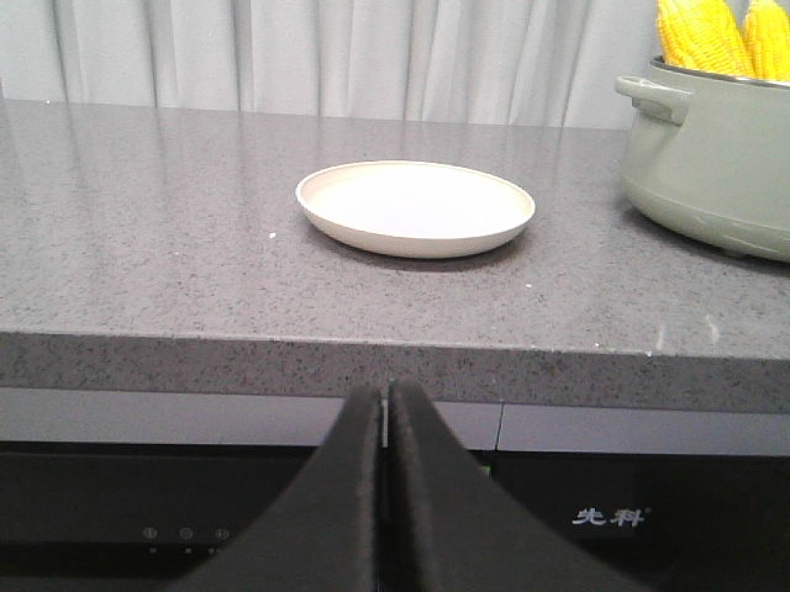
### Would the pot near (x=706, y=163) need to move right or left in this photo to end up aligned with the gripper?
left

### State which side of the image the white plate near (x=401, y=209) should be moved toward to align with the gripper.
left

